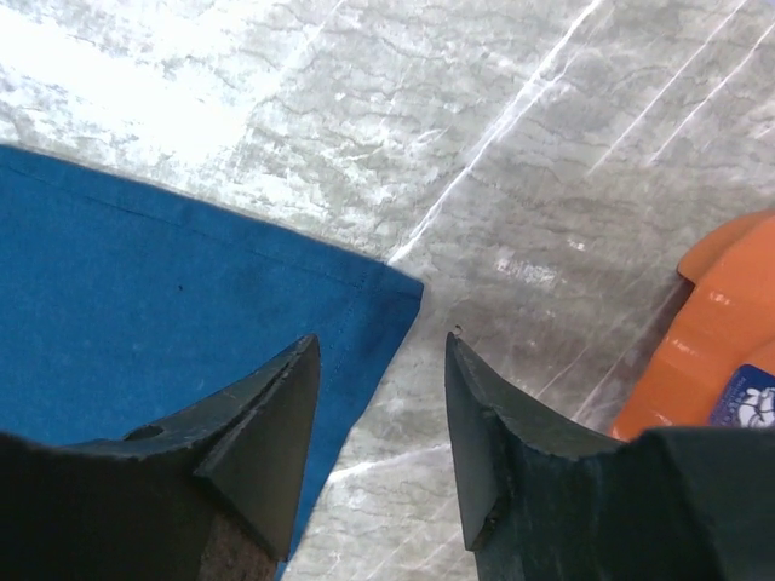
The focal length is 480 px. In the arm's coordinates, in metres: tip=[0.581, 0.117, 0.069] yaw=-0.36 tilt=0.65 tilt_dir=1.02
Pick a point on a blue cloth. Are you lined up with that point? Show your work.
Blue cloth: pixel (147, 295)
Going straight down, the gripper lands at: (369, 304)
Gap right in the image ≈ -0.085 m
Gap up in the image ≈ 0.008 m
Image right, in the arm's axes = (cos(yaw), sin(yaw)) = (cos(-0.36), sin(-0.36)) = (0.936, -0.352)
Image up, in the arm's axes = (-sin(yaw), cos(yaw)) = (0.352, 0.936)
Move = gap right · image right + gap up · image up = -0.085 · (0.936, -0.352) + 0.008 · (0.352, 0.936) = (-0.077, 0.037) m
Goal = tip + move = (0.581, 0.117) + (-0.077, 0.037) = (0.504, 0.154) m
Length of the move = √((-0.077)² + 0.037²) = 0.085 m
Lined up (within 0.02 m)? 0.085 ≥ 0.02, so no
